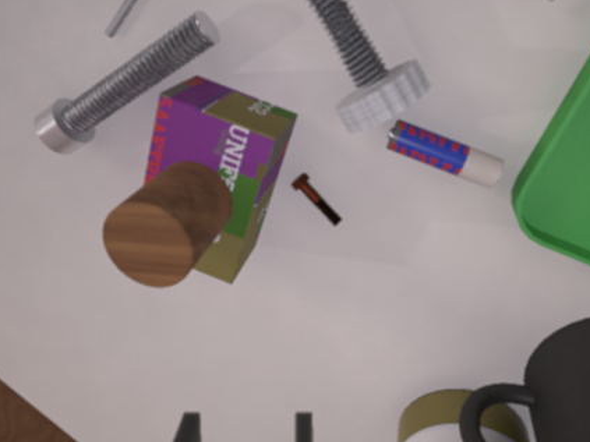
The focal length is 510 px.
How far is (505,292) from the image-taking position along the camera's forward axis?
10.22 inches

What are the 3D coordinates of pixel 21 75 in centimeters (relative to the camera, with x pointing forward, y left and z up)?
(26.9, 14.2, 7.6)

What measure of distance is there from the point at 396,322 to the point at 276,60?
0.502ft

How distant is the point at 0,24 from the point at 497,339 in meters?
0.303

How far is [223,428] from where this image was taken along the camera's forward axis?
356 mm

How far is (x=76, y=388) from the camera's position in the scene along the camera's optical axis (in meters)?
0.374

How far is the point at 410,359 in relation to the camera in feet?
0.960

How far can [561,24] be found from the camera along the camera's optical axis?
0.658 feet

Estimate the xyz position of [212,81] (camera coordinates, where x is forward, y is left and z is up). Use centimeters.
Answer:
(24.4, 3.9, 6.7)

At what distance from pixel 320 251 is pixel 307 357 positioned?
0.245 ft

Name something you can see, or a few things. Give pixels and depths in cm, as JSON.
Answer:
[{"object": "box", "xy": [229, 149], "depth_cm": 21.6}, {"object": "cylinder", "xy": [168, 223], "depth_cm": 18.6}, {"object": "battery", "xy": [445, 154], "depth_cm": 22.1}, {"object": "bolt", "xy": [354, 48], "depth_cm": 19.9}]

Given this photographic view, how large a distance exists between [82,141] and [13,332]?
18.0 cm

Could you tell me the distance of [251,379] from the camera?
0.329 m

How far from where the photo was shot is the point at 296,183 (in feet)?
0.818

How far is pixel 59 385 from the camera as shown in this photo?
37.7cm
